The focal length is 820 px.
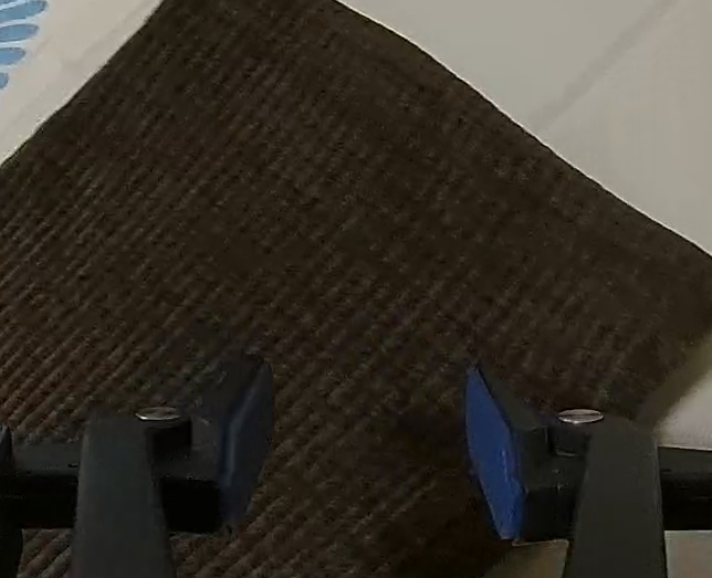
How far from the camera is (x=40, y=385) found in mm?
287

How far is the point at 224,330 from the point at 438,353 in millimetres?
73

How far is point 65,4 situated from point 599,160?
28.4 cm

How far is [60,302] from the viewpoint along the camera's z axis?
0.30 meters

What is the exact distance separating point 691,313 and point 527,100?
0.350 feet

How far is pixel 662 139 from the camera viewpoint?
0.27 m

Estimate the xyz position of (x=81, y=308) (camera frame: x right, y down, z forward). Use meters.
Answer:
(-0.101, 0.009, 0.296)

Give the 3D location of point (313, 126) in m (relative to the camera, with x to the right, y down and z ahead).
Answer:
(-0.015, -0.058, 0.295)

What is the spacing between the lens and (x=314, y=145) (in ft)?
0.96

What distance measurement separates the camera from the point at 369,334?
10.19 inches

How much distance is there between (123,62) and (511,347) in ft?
0.64

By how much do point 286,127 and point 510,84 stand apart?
8.4cm

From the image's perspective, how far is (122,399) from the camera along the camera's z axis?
27.5 centimetres

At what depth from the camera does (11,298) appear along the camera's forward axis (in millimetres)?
307

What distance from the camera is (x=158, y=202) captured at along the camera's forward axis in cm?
30.5

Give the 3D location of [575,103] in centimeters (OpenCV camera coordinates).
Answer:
(7.9, -6.6, 28.5)

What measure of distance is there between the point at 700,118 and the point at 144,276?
20.6cm

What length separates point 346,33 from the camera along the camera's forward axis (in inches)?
11.95
